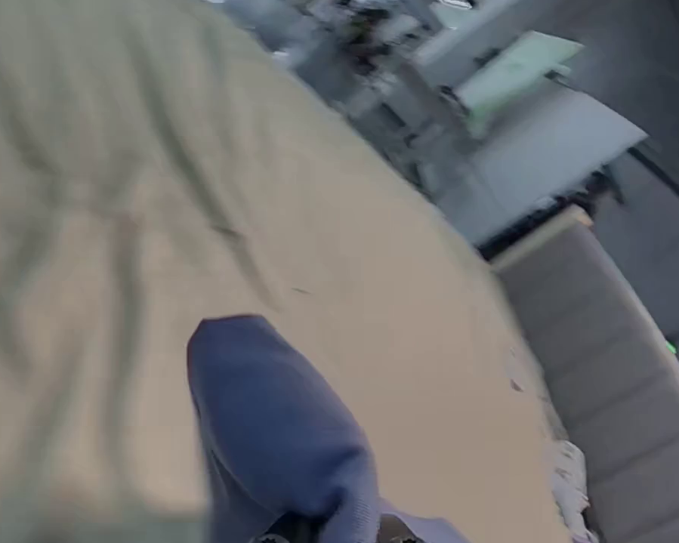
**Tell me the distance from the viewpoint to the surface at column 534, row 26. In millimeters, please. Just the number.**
5197

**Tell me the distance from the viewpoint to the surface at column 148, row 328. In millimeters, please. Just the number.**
250

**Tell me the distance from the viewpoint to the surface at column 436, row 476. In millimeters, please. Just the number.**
403

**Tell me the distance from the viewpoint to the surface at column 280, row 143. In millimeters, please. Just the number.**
615

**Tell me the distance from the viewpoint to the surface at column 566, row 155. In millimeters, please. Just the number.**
2917

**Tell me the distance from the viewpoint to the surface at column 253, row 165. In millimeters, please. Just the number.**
503

